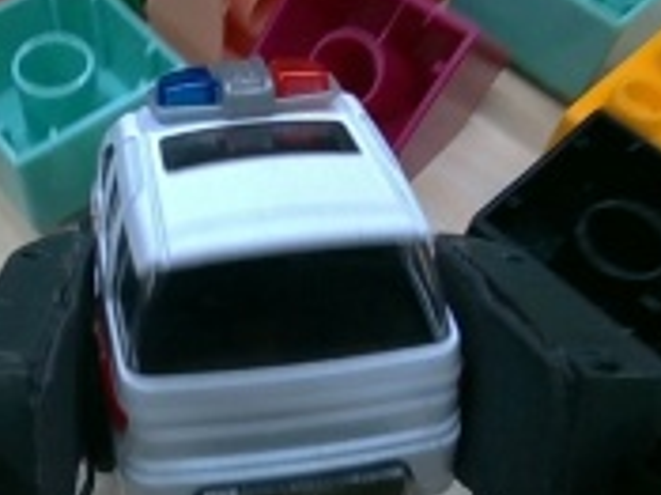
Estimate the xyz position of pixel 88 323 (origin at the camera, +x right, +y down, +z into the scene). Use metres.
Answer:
(-0.025, 0.008, 0.082)

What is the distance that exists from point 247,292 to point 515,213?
60 millimetres

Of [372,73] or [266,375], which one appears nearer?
[266,375]

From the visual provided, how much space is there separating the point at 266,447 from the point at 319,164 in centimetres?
2.7

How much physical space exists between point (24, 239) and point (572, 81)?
0.337ft

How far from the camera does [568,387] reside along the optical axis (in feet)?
0.223

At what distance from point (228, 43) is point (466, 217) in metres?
0.052

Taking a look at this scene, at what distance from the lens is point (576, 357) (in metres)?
0.069

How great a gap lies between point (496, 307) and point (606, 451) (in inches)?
0.62

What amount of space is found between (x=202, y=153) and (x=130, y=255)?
0.014 metres

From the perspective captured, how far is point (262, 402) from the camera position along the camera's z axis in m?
0.074

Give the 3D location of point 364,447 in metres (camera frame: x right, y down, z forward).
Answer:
(0.003, 0.019, 0.079)

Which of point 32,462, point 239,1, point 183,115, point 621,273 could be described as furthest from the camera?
point 239,1

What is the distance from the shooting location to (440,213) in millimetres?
148

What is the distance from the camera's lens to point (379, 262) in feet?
0.248

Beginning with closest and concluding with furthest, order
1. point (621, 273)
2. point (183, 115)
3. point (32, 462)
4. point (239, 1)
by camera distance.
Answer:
point (32, 462), point (183, 115), point (621, 273), point (239, 1)

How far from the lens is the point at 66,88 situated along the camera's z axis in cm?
12.3

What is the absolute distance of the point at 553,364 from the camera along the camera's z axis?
0.069 meters

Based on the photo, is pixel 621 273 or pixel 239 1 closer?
pixel 621 273

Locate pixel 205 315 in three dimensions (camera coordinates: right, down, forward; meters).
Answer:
(-0.011, 0.006, 0.072)

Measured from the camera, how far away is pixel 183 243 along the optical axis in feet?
0.231

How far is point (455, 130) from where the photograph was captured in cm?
15.2

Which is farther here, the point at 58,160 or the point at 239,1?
the point at 239,1
